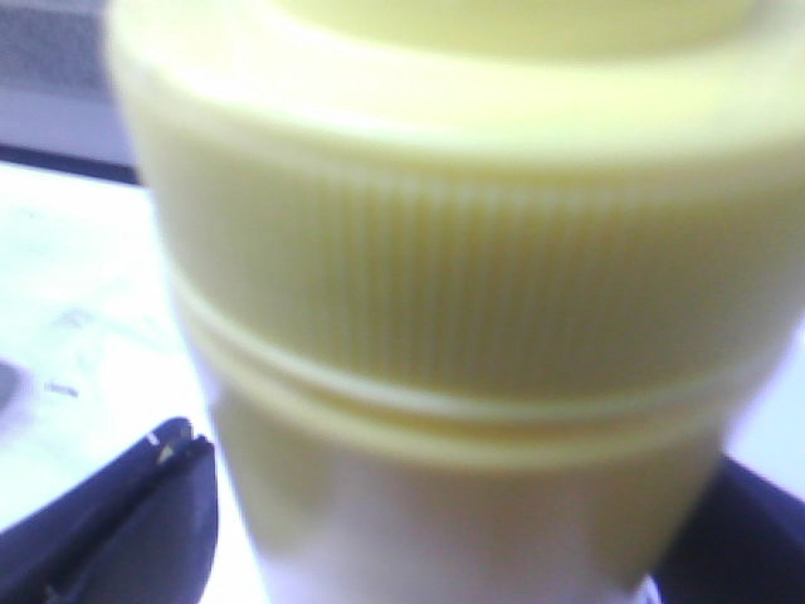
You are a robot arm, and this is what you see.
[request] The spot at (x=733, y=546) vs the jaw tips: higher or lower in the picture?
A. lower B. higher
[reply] A. lower
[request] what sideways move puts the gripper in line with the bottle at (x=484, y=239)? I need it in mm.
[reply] Right: 16 mm.
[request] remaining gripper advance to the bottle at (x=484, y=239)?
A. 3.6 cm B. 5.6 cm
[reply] A. 3.6 cm
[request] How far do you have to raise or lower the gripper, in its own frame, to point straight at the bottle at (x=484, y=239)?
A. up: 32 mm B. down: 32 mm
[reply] A. up: 32 mm
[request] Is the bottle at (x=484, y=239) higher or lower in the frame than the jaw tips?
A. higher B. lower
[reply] A. higher
